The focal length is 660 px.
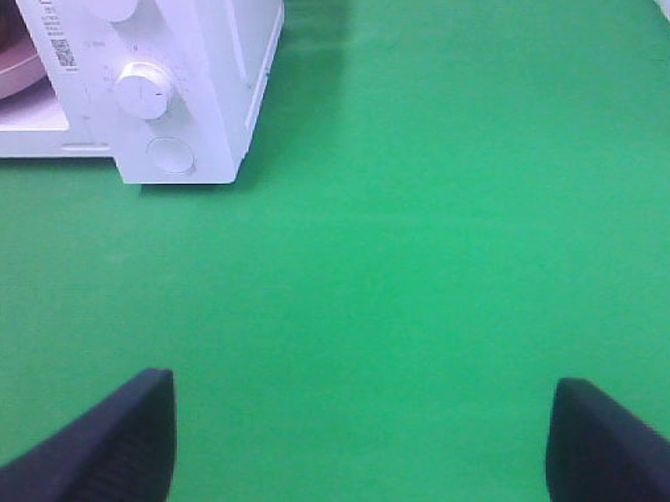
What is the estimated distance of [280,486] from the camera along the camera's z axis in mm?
373

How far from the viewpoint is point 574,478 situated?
0.110 metres

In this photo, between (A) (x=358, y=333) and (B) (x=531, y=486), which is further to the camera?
(A) (x=358, y=333)

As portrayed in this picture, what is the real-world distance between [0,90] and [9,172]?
7.1 centimetres

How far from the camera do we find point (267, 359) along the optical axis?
0.434 metres

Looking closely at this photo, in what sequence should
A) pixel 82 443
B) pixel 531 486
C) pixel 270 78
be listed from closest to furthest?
1. pixel 82 443
2. pixel 531 486
3. pixel 270 78

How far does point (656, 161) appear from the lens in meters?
0.538

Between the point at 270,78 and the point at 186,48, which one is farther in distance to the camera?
the point at 270,78

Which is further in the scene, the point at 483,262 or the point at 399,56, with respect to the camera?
the point at 399,56

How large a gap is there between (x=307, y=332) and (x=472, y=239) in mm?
146

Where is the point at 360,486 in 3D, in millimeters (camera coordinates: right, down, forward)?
(14, 131, 368)

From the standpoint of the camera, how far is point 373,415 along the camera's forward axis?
39.9 cm

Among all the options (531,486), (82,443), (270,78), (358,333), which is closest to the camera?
(82,443)

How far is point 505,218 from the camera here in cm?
50.7

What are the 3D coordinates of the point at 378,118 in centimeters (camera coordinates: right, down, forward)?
(4.1, -12.3, 61.1)

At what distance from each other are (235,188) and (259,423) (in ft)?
0.733

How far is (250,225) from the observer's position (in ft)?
1.720

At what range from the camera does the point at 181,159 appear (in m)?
0.528

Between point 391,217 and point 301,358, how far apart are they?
146mm

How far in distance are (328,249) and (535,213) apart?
164 millimetres

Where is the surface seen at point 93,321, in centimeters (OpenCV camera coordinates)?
(-16.7, 4.9, 46.9)

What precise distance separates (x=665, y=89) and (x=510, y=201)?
22.3cm

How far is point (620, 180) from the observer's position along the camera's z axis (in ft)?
1.727
